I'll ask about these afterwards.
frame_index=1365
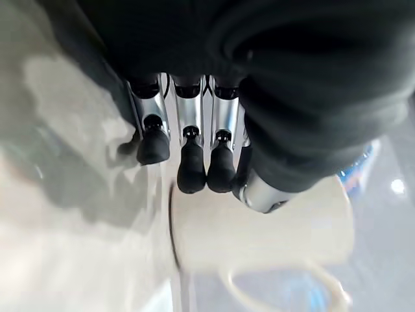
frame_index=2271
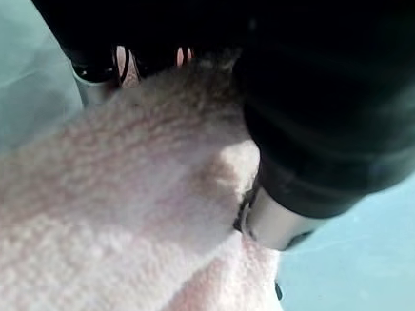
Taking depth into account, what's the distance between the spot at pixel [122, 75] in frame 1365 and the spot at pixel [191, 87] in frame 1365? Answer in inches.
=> Straight line: 1.5 inches.
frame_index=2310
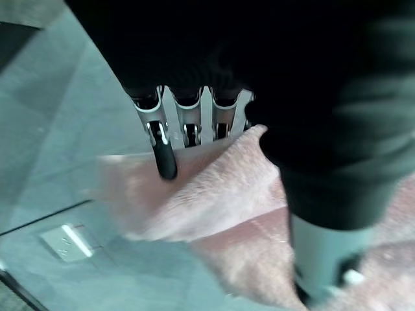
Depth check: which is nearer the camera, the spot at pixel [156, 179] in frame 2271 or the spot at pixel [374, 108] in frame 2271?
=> The spot at pixel [374, 108] in frame 2271, it seems.
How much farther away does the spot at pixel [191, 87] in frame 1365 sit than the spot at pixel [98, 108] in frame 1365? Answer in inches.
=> 1.4 inches.
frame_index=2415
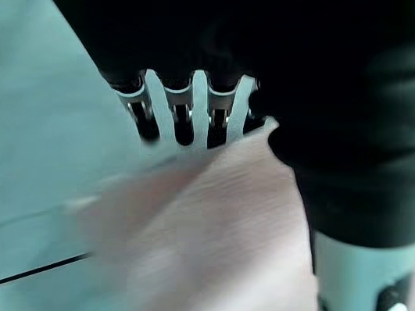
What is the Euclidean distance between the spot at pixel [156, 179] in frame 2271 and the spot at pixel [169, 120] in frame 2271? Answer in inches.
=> Approximately 0.8 inches.
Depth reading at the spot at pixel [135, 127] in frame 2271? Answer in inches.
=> That's 3.8 inches.
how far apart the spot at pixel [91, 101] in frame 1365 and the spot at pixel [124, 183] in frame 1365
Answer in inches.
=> Looks like 1.6 inches.
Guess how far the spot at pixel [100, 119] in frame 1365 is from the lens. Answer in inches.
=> Somewhere near 3.3 inches.
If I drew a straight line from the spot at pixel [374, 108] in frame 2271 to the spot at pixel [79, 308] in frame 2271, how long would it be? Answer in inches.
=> Just about 3.9 inches.
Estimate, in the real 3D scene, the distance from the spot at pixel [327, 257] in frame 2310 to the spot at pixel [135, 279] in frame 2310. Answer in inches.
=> Looks like 23.9 inches.
